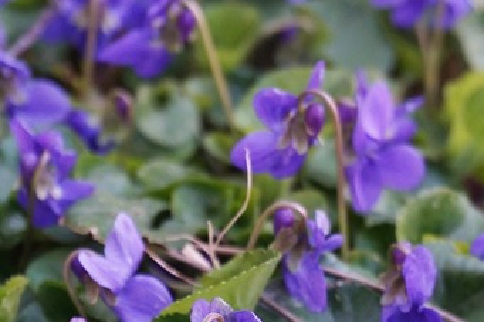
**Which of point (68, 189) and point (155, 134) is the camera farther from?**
Probably point (155, 134).

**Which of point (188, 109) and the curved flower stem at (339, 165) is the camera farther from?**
Probably point (188, 109).

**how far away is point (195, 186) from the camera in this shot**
0.376 meters.

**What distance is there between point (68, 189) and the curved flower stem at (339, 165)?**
0.053 meters or so.

